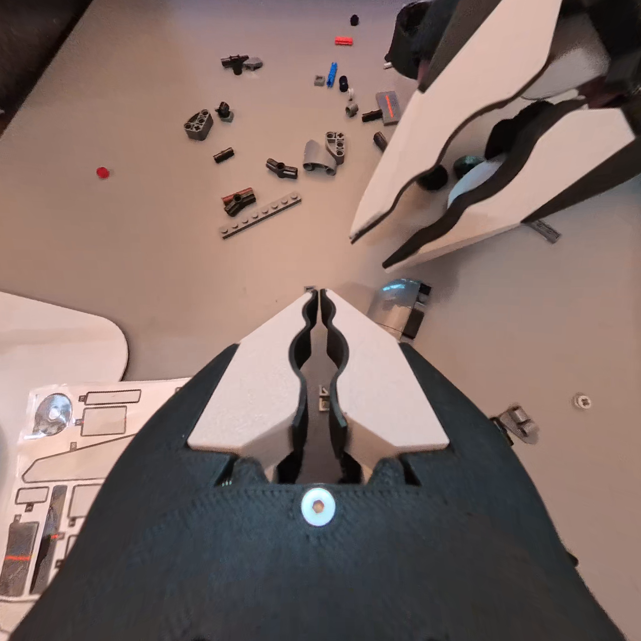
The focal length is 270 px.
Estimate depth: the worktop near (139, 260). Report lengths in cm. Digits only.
19.0

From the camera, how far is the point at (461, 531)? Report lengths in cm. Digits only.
4.6

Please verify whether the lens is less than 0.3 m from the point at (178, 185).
Yes.

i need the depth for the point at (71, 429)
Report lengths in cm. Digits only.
15.7

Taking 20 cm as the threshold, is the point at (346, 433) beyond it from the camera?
No.

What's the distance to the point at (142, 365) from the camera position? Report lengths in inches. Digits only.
6.7

